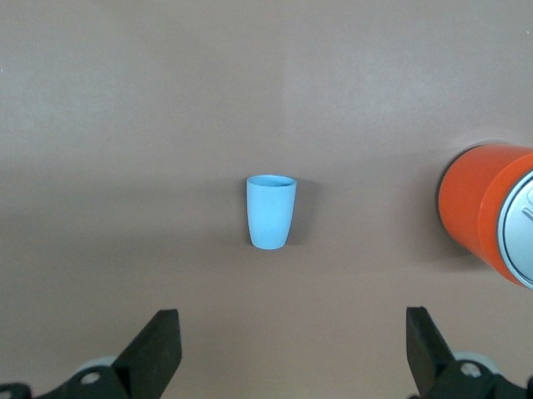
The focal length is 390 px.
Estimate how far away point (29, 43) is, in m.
0.597
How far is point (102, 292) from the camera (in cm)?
65.3
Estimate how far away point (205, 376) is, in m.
0.675
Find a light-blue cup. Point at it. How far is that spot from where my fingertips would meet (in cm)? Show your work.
Where the fingertips would meet: pixel (293, 314), depth: about 16.4 cm
Light-blue cup: pixel (269, 192), depth: about 57.3 cm
Forward = object depth - fingertip depth = 57.3 - 16.4 = 40.9 cm
Right of the fingertips: about -6.3 cm
Down from the fingertips: about -3.3 cm
Straight-line distance = sqrt(forward^2 + right^2 + down^2) = sqrt(40.9^2 + (-6.3)^2 + (-3.3)^2) = 41.5 cm
